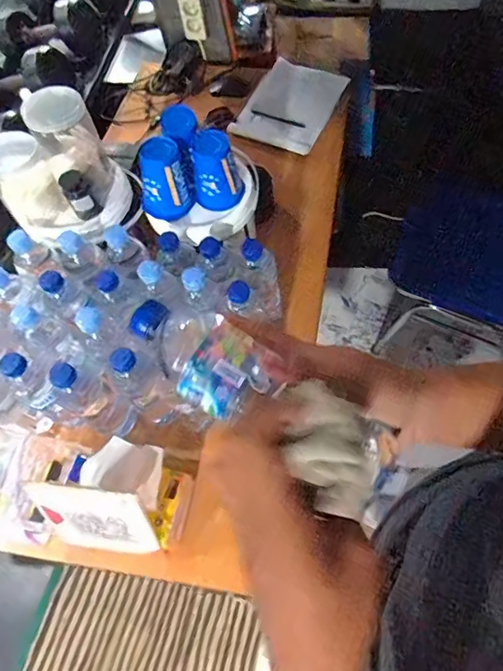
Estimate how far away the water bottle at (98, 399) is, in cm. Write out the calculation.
Opposite edges: (47, 376), (134, 425)
Actual size: about 15.3 cm
Size in the image = sqrt((134 - 47)^2 + (425 - 376)^2) = 100 px
Focal length: about 490 px
Depth = focal length * actual size / size in the image = 490 * 15.3 / 100 = 75.0 cm
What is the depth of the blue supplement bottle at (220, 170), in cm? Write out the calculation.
Opposite edges: (211, 128), (222, 211)
Actual size: about 14.2 cm
Size in the image = sqrt((222 - 211)^2 + (211 - 128)^2) = 84 px
Depth = focal length * actual size / size in the image = 490 * 14.2 / 84 = 82.8 cm
